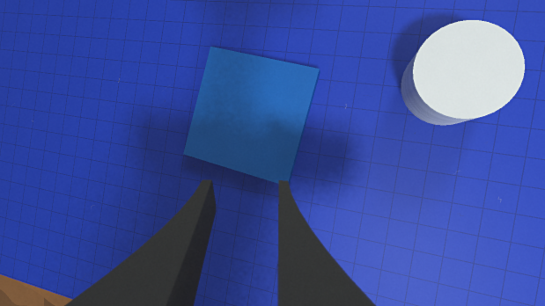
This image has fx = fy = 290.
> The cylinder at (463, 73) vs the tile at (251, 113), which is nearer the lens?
the cylinder
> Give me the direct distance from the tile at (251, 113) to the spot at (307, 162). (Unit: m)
0.049m
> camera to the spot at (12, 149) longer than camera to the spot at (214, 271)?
yes
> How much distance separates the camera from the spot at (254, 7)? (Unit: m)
0.196m
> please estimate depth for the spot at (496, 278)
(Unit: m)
0.161m
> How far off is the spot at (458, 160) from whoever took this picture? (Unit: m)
0.165m
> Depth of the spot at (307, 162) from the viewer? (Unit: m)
0.187m
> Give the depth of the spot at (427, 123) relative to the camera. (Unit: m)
0.169m
